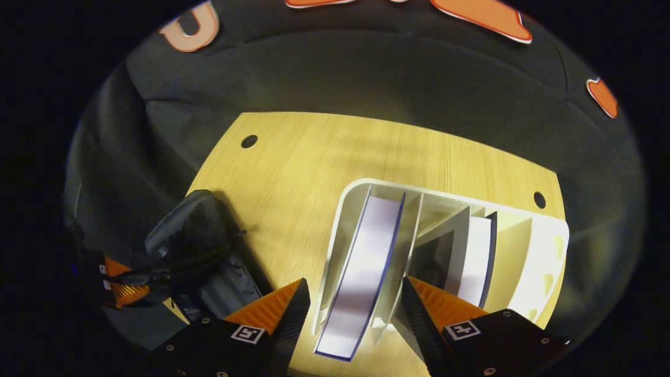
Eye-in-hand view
The actual distance between point (x=314, y=184) and the schoolbag at (x=201, y=248) is close to 302 millimeters.
Looking through the camera, the schoolbag at (x=201, y=248) is about 328 millimeters away.
Out of point (x=259, y=126) and point (x=224, y=82), closest to the camera is point (x=224, y=82).
Subtracting the depth of point (x=383, y=64) from that of point (x=226, y=120) gives 398 millimeters.
In this photo, of point (x=327, y=202) and point (x=358, y=271), the more distant one is point (x=327, y=202).
Relative to the camera, point (x=314, y=184) sits at a depth of 435 millimeters.
The vector from point (x=327, y=202) to point (x=383, y=64) has a length of 332 millimeters.
